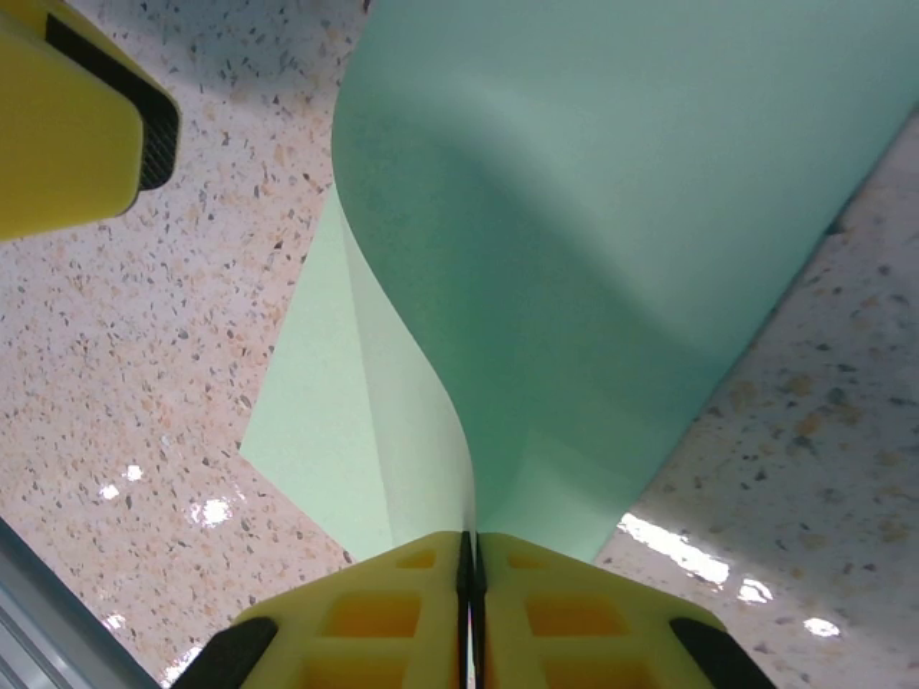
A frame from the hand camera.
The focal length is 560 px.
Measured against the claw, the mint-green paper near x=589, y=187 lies right.
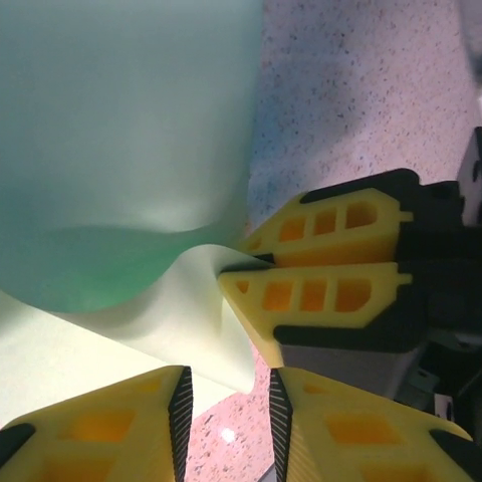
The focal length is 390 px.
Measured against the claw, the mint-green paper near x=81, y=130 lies left.
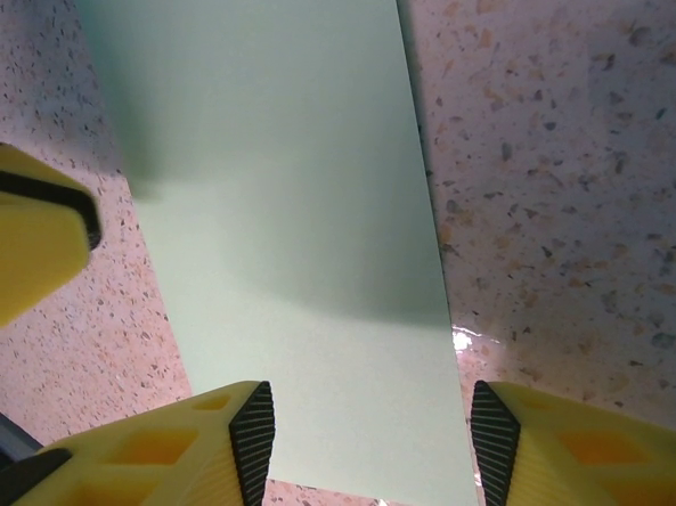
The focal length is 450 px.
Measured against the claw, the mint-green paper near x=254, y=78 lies left.
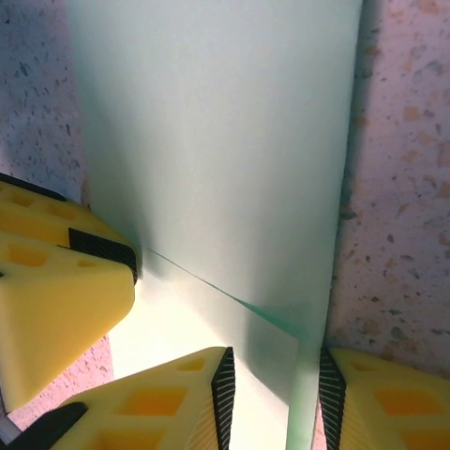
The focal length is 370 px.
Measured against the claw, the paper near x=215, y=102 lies left.
